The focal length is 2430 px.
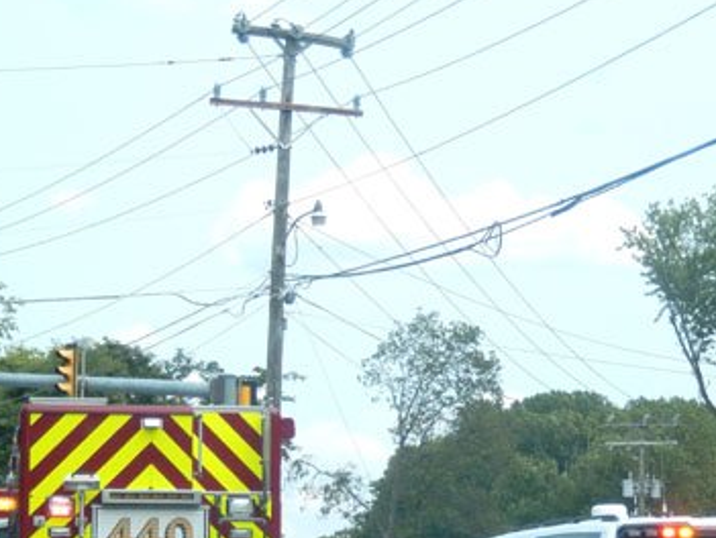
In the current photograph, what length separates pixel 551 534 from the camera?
16.3 m

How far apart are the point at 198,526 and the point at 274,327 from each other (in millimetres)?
14011

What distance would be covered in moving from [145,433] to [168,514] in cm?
85

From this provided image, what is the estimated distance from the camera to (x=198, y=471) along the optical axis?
959 inches

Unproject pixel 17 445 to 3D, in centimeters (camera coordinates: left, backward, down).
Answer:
(340, -2418, 176)

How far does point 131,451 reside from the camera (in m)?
24.1

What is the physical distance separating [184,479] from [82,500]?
1066 mm

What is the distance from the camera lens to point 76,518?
23864mm

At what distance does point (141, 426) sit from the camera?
950 inches

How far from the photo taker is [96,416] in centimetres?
2404

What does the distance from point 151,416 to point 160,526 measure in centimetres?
111

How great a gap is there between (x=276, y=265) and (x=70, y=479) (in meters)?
15.3

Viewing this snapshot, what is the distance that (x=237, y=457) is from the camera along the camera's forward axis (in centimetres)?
2450

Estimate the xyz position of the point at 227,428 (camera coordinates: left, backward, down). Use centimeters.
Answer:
(132, -2451, 162)

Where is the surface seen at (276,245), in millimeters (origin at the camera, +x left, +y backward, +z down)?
(1308, -39016, -376)

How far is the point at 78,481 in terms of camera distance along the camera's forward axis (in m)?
23.9

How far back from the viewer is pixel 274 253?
3895 centimetres
